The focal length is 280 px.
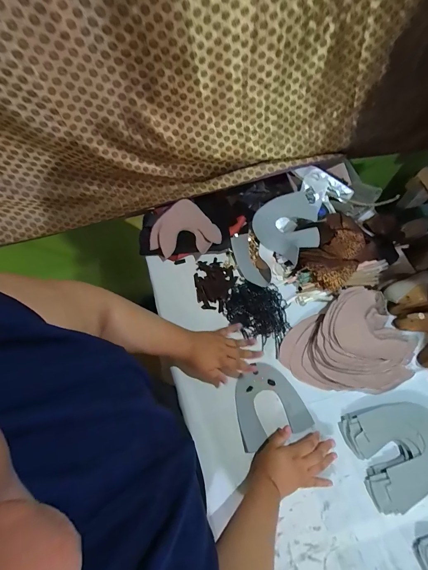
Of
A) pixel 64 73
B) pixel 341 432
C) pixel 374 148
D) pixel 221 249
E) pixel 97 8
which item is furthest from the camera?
pixel 374 148

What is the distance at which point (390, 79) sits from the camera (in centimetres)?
70.9

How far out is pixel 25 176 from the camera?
0.731m

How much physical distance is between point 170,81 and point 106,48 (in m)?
0.129

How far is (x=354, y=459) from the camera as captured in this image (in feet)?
1.915

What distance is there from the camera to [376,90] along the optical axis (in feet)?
2.406

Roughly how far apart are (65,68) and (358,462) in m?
0.961

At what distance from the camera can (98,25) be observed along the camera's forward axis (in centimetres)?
48.1

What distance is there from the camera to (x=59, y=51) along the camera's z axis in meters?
0.503

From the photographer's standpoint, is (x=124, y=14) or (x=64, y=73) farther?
(x=64, y=73)

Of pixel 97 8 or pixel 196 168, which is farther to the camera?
pixel 196 168

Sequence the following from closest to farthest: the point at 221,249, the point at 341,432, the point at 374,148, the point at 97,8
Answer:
the point at 97,8 < the point at 341,432 < the point at 221,249 < the point at 374,148

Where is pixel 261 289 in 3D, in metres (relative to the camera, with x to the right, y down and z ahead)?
(0.121, 0.012, 0.723)

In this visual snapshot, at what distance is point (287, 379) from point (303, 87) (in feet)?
2.260

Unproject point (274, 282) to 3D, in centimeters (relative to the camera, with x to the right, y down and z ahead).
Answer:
(16.1, -0.7, 75.1)

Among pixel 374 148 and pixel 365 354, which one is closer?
pixel 365 354

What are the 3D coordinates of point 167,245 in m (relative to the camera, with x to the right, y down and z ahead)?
(-0.126, -0.108, 0.773)

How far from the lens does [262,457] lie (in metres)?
0.557

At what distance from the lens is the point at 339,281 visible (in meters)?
0.711

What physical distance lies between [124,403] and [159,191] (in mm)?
707

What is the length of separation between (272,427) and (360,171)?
0.965 metres

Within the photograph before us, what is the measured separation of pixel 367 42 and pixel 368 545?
1.027 meters

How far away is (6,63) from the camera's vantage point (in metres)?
0.486
